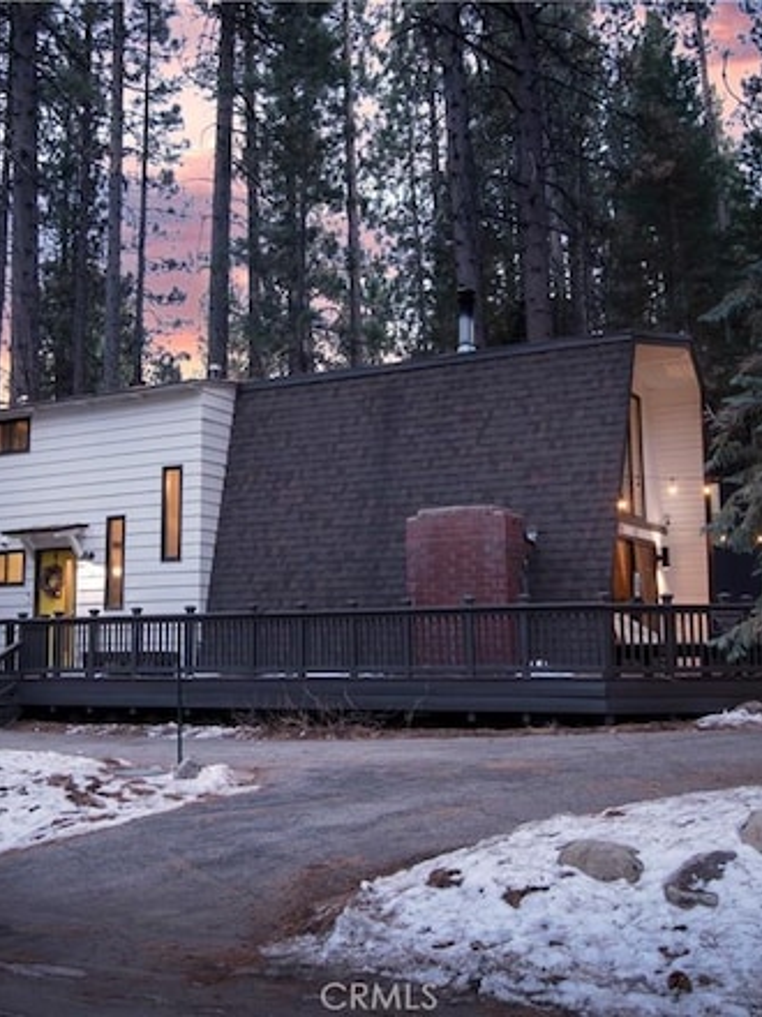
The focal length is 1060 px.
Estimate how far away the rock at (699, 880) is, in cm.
510.4
